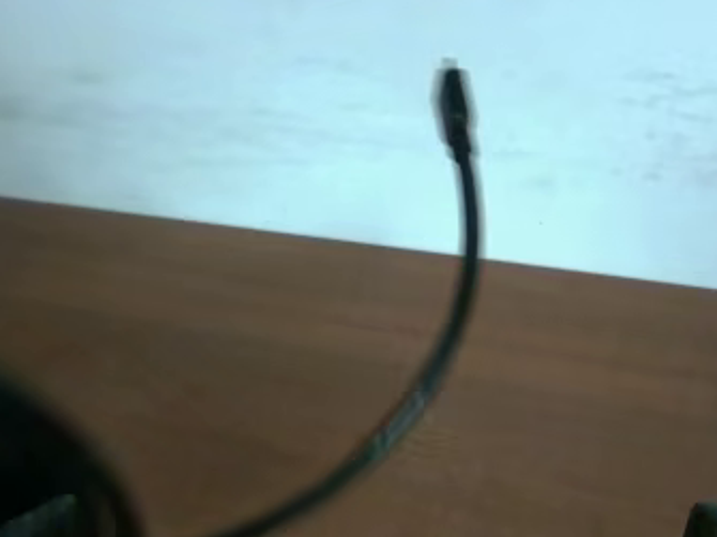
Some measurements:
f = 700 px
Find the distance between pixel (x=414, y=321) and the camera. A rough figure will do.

Depth: 0.64 meters.

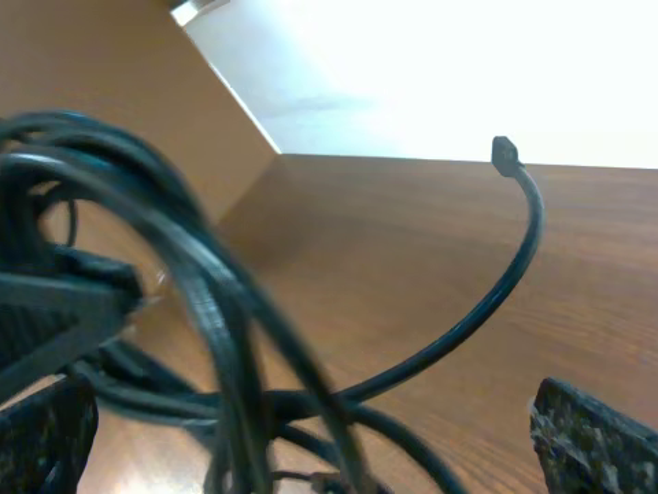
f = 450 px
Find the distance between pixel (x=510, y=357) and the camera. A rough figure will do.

Depth: 0.47 meters.

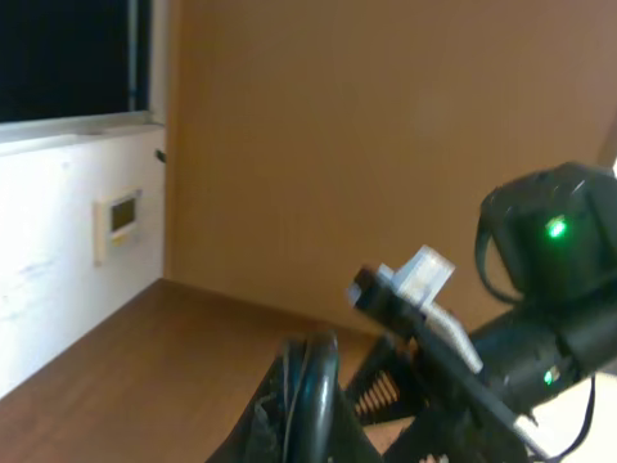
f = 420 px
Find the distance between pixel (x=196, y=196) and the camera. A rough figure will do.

Depth: 0.95 meters.

